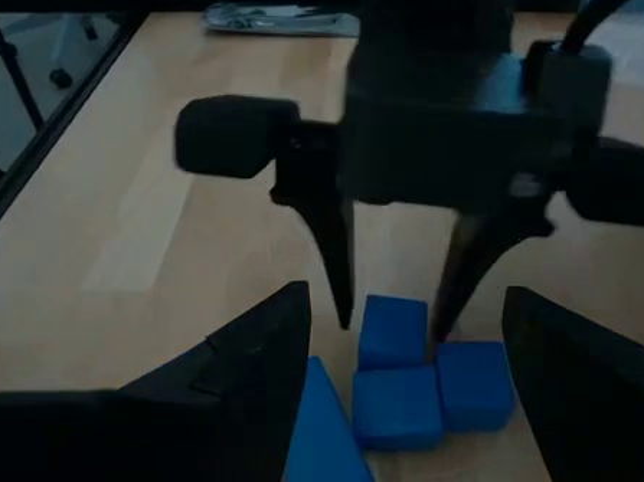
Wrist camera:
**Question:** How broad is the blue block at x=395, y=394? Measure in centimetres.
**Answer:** 3.6

